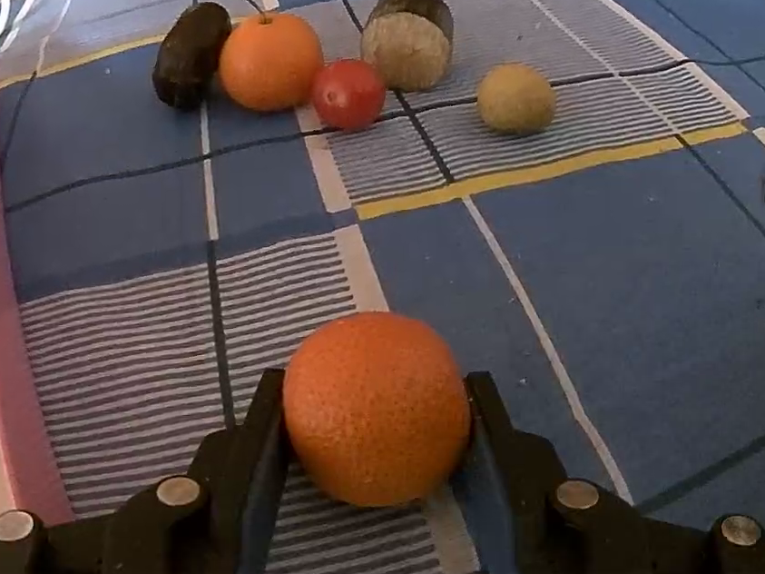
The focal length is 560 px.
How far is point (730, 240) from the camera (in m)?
0.150
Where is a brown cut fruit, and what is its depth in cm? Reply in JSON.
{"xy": [407, 50], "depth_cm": 19.8}
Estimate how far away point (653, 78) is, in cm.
21.2
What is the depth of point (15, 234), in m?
0.171
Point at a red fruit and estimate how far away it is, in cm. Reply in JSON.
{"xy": [348, 94], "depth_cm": 18.4}
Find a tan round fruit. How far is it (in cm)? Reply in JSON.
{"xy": [515, 97], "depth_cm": 17.9}
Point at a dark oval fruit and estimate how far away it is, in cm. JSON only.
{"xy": [191, 53], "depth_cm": 19.4}
